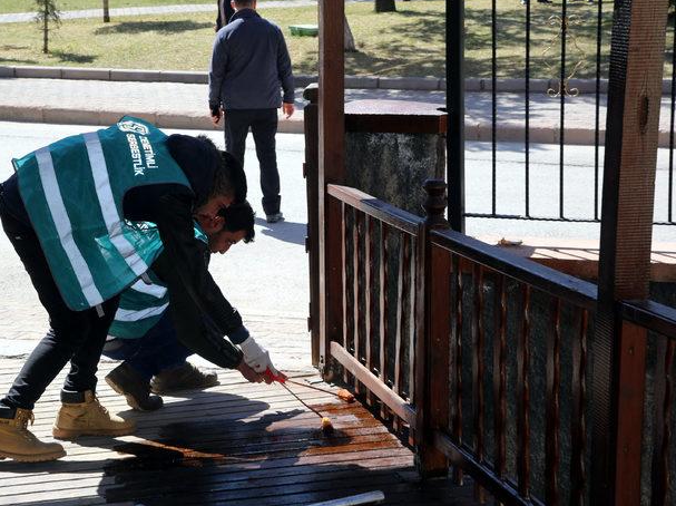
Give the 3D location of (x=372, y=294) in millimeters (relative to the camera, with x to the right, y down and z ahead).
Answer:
(148, 179, 5121)

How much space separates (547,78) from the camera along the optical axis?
15423mm

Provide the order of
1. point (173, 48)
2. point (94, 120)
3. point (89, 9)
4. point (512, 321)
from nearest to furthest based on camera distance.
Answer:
1. point (512, 321)
2. point (94, 120)
3. point (173, 48)
4. point (89, 9)

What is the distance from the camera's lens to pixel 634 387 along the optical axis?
3.03m

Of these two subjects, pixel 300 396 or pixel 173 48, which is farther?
pixel 173 48

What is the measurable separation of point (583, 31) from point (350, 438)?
532 inches

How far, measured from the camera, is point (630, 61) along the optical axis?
9.37ft

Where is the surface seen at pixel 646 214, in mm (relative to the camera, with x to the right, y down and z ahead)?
(764, -95, 2964)

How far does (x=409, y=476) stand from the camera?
4415 mm

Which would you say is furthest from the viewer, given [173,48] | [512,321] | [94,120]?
[173,48]

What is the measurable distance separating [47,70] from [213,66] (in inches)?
334

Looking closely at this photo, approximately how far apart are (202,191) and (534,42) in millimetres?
14011

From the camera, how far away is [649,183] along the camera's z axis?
294cm

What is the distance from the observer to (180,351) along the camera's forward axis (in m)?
5.15

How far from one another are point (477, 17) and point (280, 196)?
1116cm

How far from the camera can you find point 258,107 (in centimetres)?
961

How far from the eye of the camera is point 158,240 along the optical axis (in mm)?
4418

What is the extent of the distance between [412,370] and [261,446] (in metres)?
0.71

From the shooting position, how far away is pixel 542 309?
5.01m

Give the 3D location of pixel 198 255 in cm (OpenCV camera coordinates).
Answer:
(-50, 1, 427)

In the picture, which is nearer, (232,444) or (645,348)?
(645,348)

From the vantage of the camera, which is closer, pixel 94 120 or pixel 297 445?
pixel 297 445

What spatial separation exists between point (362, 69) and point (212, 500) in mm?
13173
